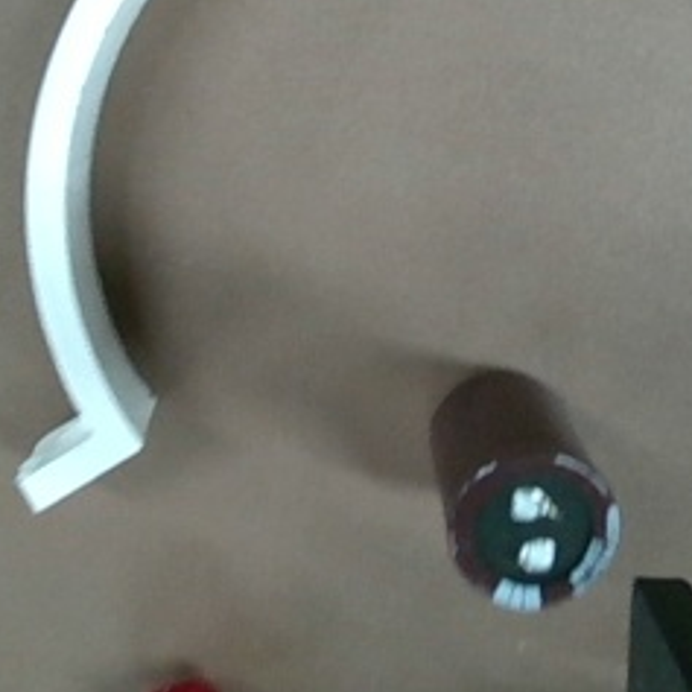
### Would a ruler show the capacitor located at (532, 515) as wider than 4 cm?
no

